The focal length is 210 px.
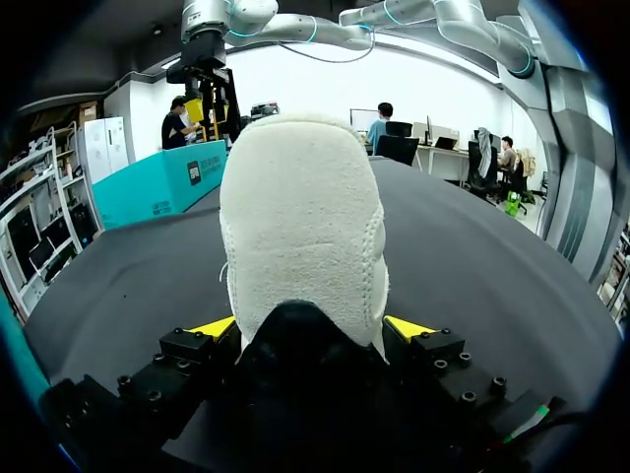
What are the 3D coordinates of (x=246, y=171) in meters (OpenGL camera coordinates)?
(-0.021, 0.022, -0.060)

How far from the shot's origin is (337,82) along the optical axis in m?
2.400

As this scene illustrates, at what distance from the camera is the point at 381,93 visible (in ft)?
8.152

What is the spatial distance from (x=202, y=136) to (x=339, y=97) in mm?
2022

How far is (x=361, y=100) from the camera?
2545 mm

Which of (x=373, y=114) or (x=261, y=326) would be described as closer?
(x=261, y=326)

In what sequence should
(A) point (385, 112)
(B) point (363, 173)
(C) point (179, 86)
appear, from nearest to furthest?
(B) point (363, 173), (A) point (385, 112), (C) point (179, 86)

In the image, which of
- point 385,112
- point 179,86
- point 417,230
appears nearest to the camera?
point 417,230

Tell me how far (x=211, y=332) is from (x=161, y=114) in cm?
404.9

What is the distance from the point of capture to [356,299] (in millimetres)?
67

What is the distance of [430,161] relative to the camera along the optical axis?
8.447 feet

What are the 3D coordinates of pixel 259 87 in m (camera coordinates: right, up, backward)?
(-0.789, 2.257, -2.356)

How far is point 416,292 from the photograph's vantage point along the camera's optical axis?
149 millimetres

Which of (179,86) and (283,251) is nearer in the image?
(283,251)

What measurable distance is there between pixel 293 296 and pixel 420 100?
3833 millimetres

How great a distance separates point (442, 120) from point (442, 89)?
24.70 inches

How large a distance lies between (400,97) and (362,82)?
65.1cm

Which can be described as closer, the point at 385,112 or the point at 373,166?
the point at 373,166

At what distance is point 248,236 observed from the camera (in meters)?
0.063

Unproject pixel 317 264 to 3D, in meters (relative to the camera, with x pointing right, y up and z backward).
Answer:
(0.001, -0.007, -0.065)

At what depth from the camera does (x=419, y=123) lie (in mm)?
2641

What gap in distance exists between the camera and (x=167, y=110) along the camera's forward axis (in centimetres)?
232.6

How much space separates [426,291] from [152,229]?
44.1 cm
